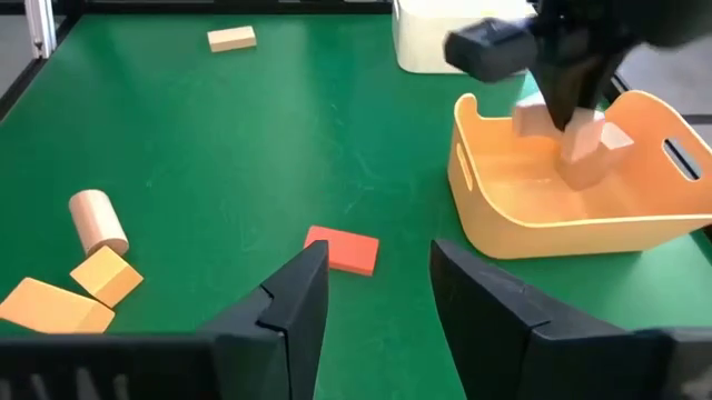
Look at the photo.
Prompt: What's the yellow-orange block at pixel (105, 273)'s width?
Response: approx. 3.9cm

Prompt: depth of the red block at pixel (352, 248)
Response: approx. 30.0cm

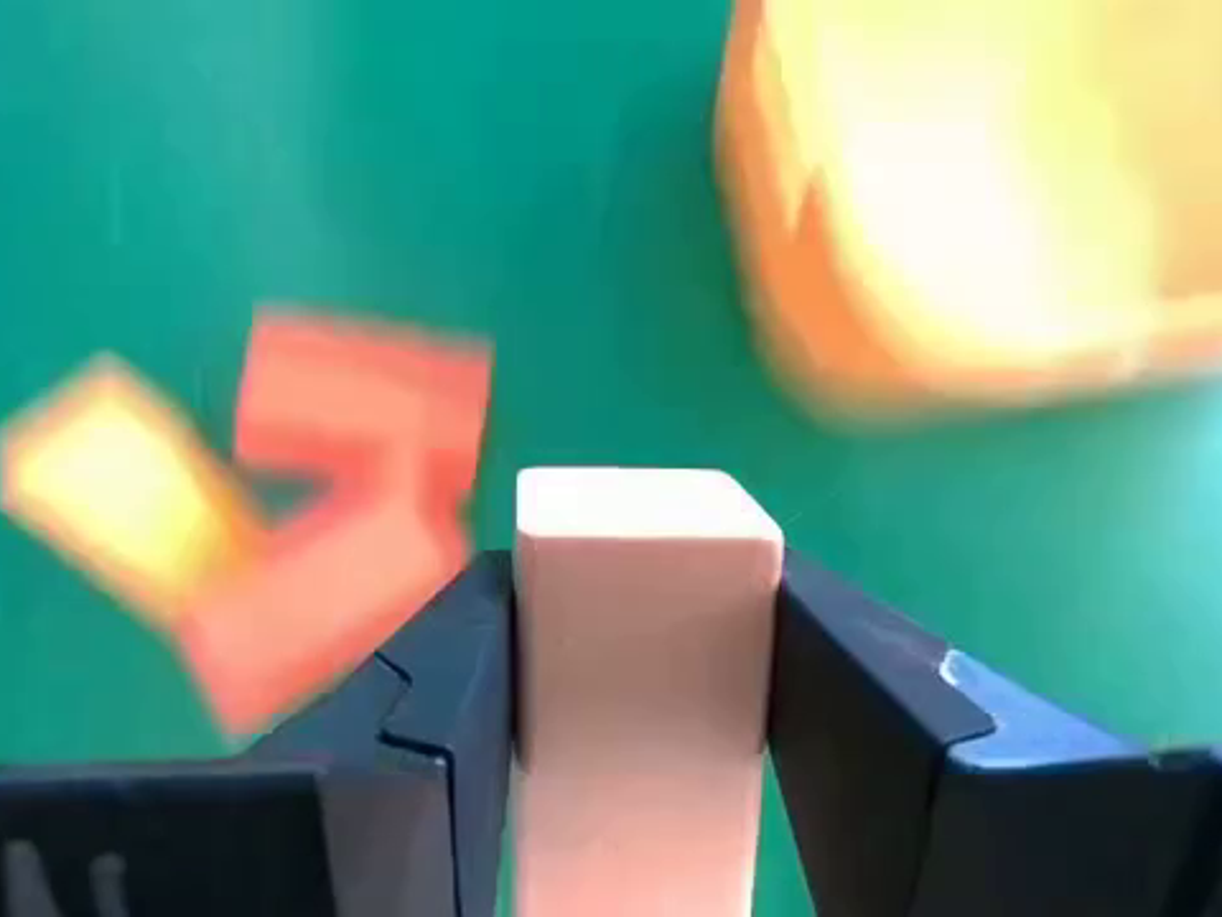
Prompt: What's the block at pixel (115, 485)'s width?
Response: approx. 4.4cm

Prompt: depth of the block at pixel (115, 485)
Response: approx. 20.3cm

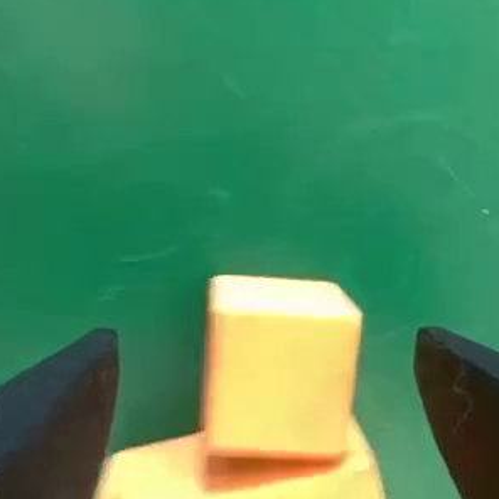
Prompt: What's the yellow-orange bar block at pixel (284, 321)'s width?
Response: approx. 3.1cm

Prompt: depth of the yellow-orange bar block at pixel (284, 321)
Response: approx. 11.1cm

